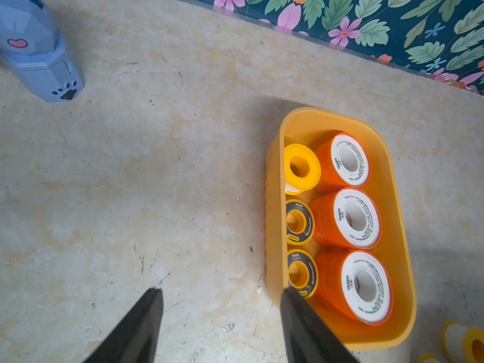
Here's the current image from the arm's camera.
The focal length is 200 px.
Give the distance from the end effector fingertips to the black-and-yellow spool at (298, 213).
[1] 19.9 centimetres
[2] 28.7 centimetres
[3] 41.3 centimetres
1
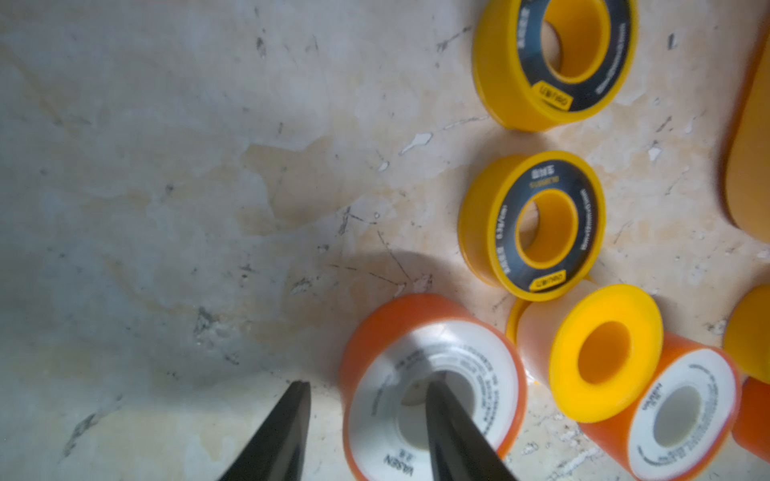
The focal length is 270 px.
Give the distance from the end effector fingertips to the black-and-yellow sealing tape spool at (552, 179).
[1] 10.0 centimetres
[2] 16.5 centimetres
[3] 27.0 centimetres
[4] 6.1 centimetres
1
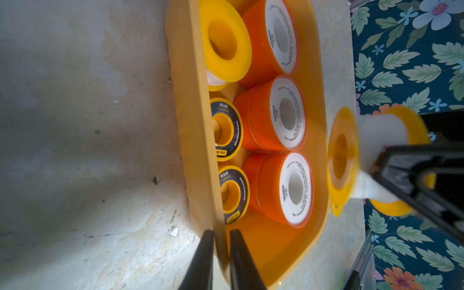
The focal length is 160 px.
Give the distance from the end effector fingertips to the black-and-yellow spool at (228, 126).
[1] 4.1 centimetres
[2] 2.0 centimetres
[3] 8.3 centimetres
3
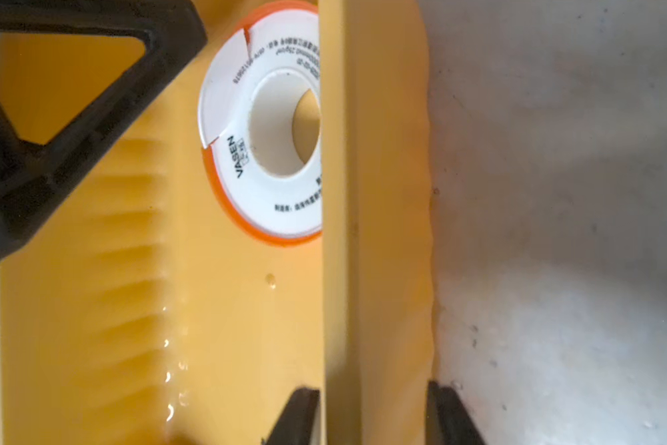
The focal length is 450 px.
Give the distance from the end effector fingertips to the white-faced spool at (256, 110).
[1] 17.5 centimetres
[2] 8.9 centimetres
2
